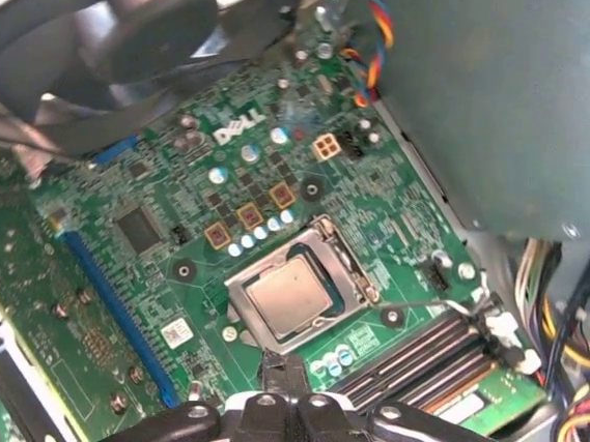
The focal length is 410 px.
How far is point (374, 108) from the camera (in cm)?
20.8
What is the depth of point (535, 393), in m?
0.171
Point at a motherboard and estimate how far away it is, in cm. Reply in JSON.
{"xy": [269, 218], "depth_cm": 20.2}
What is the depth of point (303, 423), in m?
0.094
